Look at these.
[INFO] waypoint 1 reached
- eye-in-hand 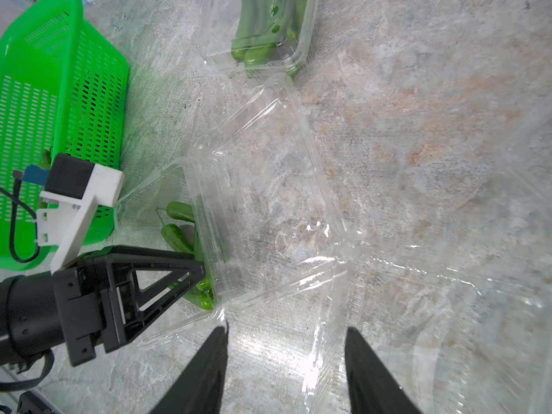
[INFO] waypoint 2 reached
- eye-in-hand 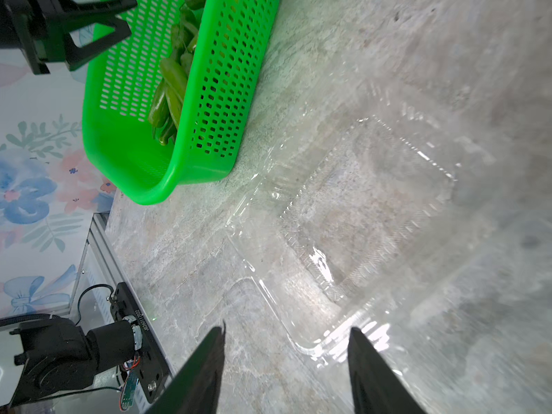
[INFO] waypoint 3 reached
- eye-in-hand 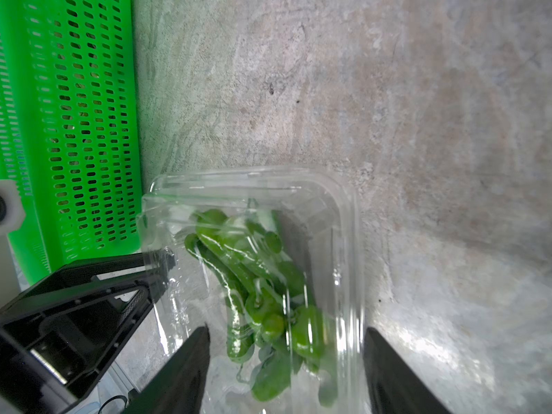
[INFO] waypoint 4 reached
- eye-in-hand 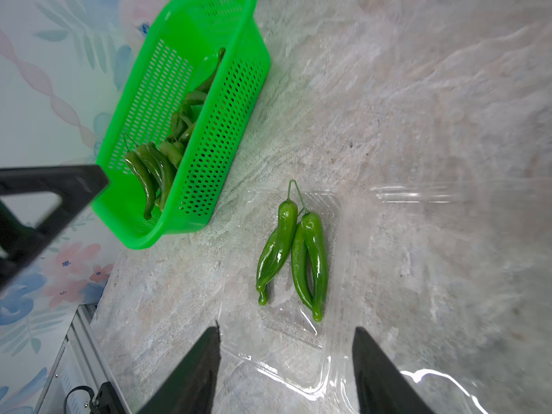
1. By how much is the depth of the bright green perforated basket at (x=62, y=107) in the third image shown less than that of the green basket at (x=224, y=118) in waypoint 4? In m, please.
0.127
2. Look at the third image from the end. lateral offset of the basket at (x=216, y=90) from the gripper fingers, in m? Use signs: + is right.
-0.072
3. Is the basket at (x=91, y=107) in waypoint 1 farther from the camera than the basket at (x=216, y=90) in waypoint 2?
yes
